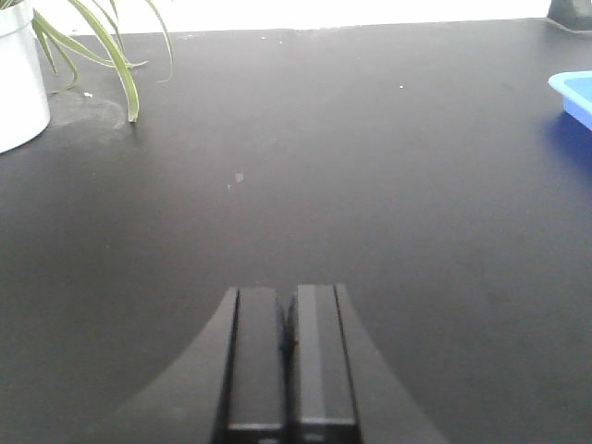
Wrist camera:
Q1. Seen from the camera, which is farther off, pixel (x=448, y=386) or pixel (x=413, y=35)?
A1. pixel (x=413, y=35)

Q2. Estimate how far from the lens pixel (x=566, y=76) is. (Unit: metres)
A2. 0.497 meters

Q3. what is distance of pixel (x=388, y=392) to the camera
(Unit: metres)
A3. 0.079 meters

Q4. Any idea how far pixel (x=448, y=386) is from pixel (x=324, y=228) in metres?
A4. 0.145 meters

Q5. How much farther than pixel (x=349, y=184) is pixel (x=342, y=62) from the camera in metres?
A5. 0.250 meters

